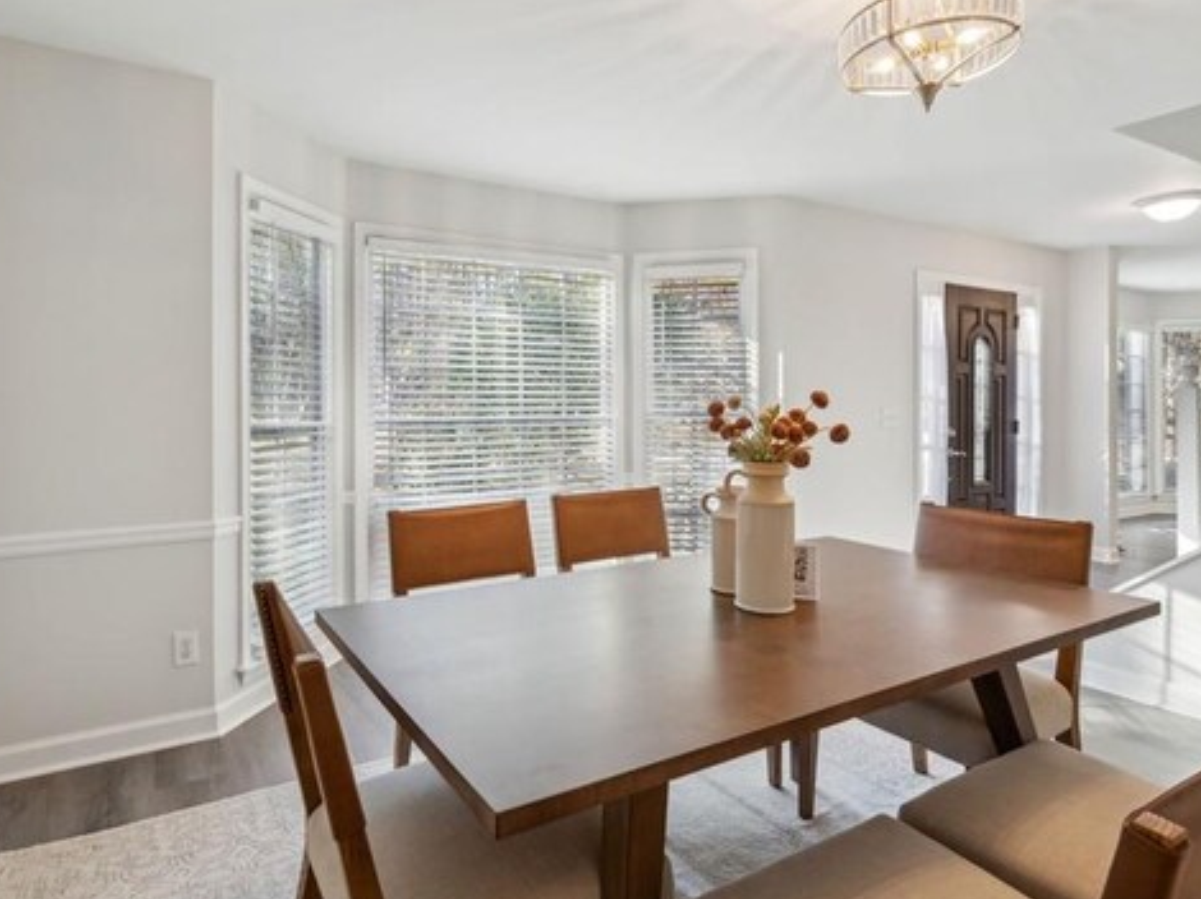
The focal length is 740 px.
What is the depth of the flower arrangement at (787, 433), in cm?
168.6
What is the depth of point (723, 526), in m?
1.89
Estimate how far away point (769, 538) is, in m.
1.69
